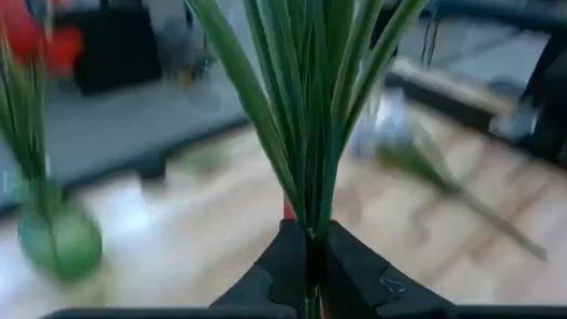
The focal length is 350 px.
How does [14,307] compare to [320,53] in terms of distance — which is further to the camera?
[14,307]

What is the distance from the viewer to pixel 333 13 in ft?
0.28

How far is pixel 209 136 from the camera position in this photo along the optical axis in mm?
607

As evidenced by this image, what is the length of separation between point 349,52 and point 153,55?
277.6 cm

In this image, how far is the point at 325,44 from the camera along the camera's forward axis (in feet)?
0.29

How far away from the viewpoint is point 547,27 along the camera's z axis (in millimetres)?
792

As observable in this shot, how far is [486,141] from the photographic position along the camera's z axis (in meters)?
0.62

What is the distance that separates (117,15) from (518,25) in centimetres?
230.4

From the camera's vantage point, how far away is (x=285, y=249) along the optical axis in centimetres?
8.2

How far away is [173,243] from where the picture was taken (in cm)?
42.5

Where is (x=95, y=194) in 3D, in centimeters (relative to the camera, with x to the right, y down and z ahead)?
(-26.9, 5.1, 49.0)

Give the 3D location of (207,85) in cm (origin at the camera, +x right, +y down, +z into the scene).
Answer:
(-57.0, -55.5, 263.3)

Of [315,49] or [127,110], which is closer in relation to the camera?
[315,49]

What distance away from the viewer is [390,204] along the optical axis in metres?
0.49

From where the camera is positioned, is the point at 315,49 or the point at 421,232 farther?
the point at 421,232

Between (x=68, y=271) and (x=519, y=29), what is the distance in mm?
1015

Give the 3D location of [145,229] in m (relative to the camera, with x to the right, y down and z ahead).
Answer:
(-0.178, 0.090, 0.441)

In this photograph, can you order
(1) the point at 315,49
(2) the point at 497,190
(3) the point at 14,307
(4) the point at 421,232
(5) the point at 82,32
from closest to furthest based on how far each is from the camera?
(1) the point at 315,49 < (3) the point at 14,307 < (4) the point at 421,232 < (2) the point at 497,190 < (5) the point at 82,32

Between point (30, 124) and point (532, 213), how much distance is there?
0.60 metres

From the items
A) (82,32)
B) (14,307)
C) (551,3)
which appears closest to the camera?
(14,307)

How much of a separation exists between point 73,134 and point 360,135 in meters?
2.06

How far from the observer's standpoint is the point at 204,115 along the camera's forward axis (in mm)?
2297
